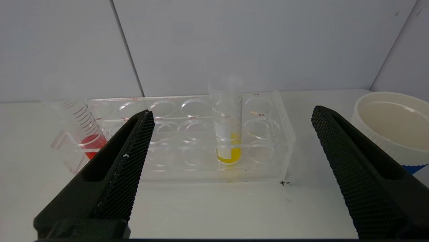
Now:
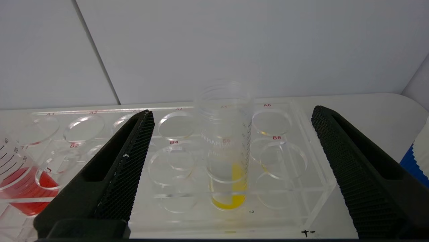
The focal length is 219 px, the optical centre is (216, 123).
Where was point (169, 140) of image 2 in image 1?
[189, 116]
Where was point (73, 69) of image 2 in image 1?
[111, 68]
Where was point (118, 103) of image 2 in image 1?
[143, 95]
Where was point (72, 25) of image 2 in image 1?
[114, 35]
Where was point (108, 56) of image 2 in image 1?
[138, 58]
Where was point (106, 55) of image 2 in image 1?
[137, 58]
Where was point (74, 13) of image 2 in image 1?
[116, 27]
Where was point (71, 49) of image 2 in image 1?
[111, 53]
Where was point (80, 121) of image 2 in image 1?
[125, 105]
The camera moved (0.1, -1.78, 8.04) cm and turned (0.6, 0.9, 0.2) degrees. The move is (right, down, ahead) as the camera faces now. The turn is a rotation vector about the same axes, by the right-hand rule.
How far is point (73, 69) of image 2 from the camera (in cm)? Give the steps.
In image 1: (111, 68)
Lens distortion: small
Corrected for the turn = (111, 68) rotated by (-0.6, -0.9, -0.2) degrees = (107, 70)
Disparity in x = 107 - 73 = 34 px
Pixels from centre = 107 - 216 = -109 px
Depth = (focal length * move right - pixels from centre * move ahead) / disparity = (219 * 0.1 - (-109) * 8.04) / 34 = (21.9 - (-876.36)) / 34 = 898.26 / 34 = 26.4 cm
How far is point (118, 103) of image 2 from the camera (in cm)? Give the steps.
In image 1: (143, 95)
Lens distortion: small
Corrected for the turn = (143, 95) rotated by (-0.6, -0.9, -0.2) degrees = (139, 97)
Disparity in x = 139 - 118 = 21 px
Pixels from centre = 139 - 216 = -77 px
Depth = (focal length * move right - pixels from centre * move ahead) / disparity = (219 * 0.1 - (-77) * 8.04) / 21 = (21.9 - (-619.08)) / 21 = 640.98 / 21 = 30.5 cm
